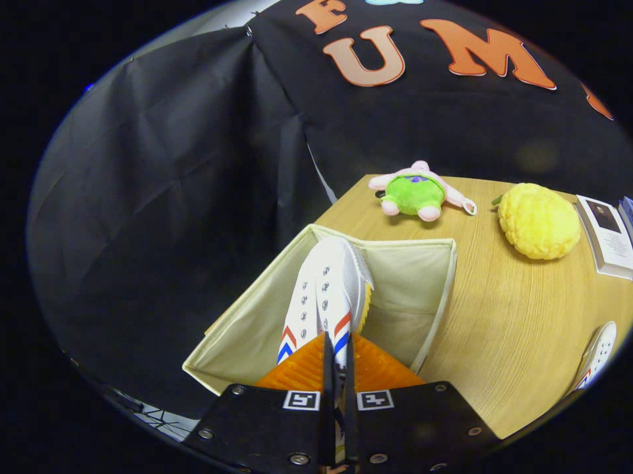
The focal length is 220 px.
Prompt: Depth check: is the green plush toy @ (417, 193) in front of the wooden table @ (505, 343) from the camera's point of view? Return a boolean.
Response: False

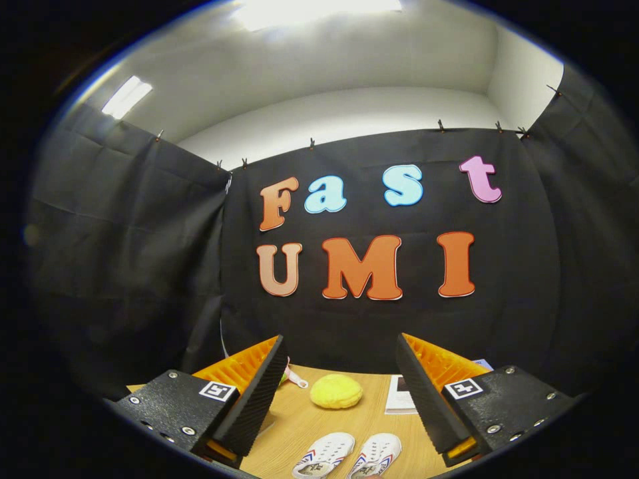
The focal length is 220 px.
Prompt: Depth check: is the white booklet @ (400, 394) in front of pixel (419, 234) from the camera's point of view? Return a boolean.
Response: True

